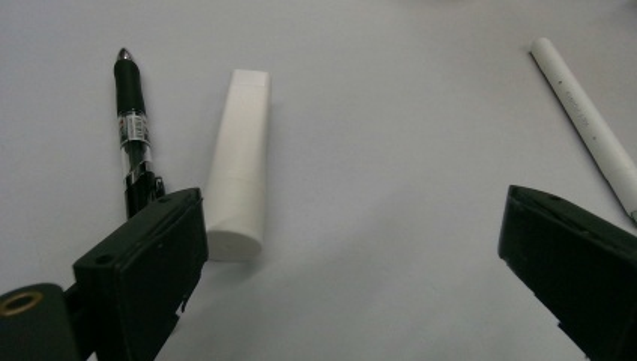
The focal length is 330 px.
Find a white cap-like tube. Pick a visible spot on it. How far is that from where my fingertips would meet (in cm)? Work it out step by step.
Where the fingertips would meet: pixel (346, 202), depth ≈ 11.4 cm
White cap-like tube: pixel (239, 164), depth ≈ 12.5 cm
Ahead = object depth - fingertip depth = 12.5 - 11.4 = 1.1 cm
Right of the fingertips ≈ -4.0 cm
Down from the fingertips ≈ -1.4 cm
Distance = sqrt(ahead^2 + right^2 + down^2) = sqrt(1.1^2 + (-4.0)^2 + (-1.4)^2) = 4.4 cm
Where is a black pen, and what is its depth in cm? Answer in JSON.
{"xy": [129, 119], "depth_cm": 14.4}
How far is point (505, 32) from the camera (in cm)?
25.0
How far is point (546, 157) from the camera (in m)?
0.177
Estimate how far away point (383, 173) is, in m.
0.158
